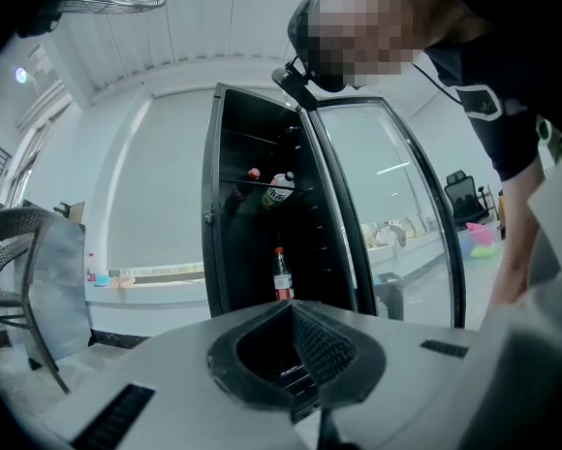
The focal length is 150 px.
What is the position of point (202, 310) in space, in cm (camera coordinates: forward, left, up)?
(77.6, 49.0, -53.0)

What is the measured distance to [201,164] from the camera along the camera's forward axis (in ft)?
4.07

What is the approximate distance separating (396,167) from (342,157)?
0.905 feet

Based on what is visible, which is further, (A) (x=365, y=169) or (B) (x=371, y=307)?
(A) (x=365, y=169)

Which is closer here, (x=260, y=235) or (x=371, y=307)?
(x=371, y=307)

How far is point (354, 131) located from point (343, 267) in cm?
60.0

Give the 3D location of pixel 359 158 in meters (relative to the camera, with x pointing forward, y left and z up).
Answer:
(0.548, -0.337, 0.289)

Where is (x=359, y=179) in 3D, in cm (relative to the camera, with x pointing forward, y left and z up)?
(53.6, -32.1, 18.7)

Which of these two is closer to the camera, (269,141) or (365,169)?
(365,169)

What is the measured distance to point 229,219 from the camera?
0.60 metres

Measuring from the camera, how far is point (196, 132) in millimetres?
1320

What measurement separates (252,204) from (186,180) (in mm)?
937

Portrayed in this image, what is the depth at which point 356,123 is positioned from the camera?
0.56 m

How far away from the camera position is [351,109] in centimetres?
56.7

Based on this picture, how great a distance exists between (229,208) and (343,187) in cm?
45.9

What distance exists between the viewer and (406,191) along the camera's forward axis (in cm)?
52.0

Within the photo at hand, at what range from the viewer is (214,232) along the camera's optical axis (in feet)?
0.90

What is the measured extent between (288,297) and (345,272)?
21.3 cm

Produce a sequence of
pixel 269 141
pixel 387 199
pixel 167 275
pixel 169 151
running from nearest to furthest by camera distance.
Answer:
pixel 387 199, pixel 269 141, pixel 167 275, pixel 169 151

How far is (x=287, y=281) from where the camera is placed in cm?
48.8

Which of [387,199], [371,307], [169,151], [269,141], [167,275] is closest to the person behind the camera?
[371,307]

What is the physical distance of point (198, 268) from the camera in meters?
1.04

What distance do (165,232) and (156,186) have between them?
1.503 feet
